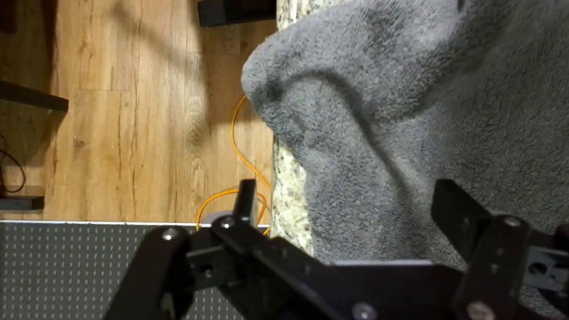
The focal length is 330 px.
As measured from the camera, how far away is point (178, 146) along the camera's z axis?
108.5cm

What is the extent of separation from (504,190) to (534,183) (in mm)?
20

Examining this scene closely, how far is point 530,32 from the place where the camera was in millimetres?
211

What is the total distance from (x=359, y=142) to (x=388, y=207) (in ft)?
0.148

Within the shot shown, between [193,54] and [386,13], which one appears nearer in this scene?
[386,13]

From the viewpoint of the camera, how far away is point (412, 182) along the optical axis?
8.32 inches

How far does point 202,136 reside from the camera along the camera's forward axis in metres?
1.090

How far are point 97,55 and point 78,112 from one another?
0.647ft

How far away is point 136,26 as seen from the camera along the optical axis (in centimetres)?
107.5

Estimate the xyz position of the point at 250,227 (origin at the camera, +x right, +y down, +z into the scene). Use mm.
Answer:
(-13, 24, 114)

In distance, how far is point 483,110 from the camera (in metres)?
0.213

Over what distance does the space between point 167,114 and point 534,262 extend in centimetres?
109.8

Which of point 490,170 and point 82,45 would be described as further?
point 82,45

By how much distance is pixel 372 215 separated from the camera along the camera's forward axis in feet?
0.650

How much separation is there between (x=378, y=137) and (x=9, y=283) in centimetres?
130.4

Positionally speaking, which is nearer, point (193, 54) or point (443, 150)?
point (443, 150)

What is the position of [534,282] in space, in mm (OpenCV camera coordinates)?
(87, 43, 115)

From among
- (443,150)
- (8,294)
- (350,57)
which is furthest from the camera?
(8,294)

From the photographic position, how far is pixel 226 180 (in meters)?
1.102

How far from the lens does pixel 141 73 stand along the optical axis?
42.34 inches

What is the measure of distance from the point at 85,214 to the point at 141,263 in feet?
3.791

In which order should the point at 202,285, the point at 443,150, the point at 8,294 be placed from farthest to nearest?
the point at 8,294 → the point at 443,150 → the point at 202,285

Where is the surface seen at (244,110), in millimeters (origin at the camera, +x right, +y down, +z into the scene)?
(-142, -171, 1096)
